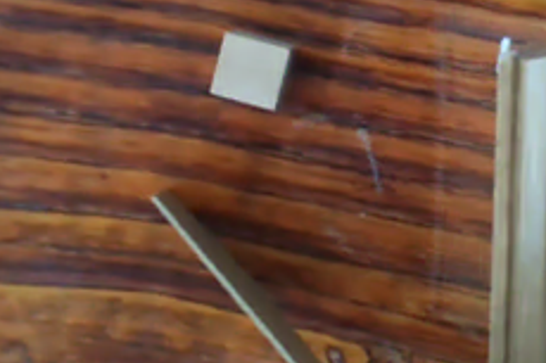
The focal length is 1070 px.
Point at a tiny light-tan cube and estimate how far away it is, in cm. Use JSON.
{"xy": [255, 58], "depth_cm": 48.2}
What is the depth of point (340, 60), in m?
0.515
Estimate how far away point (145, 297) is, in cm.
52.8
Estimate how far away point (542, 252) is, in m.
0.266
